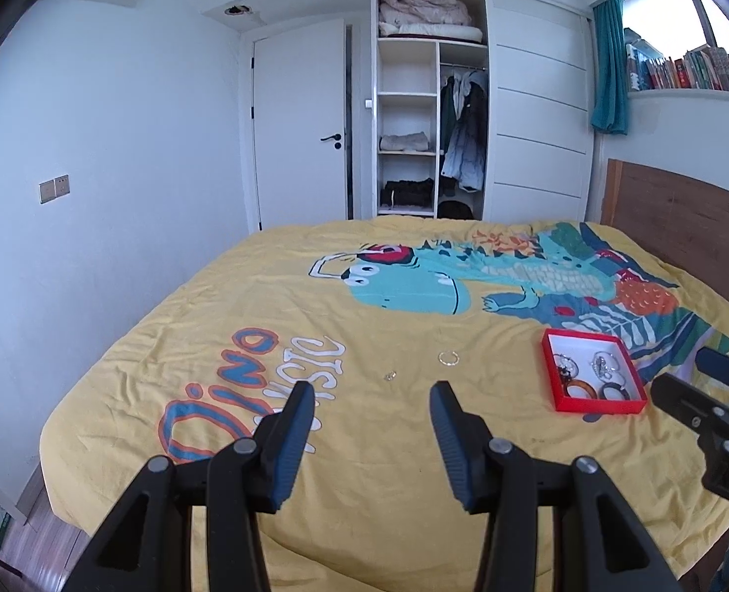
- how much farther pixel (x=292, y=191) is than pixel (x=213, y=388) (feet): 5.9
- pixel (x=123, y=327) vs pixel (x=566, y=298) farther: pixel (x=123, y=327)
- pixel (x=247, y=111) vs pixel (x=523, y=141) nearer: pixel (x=523, y=141)
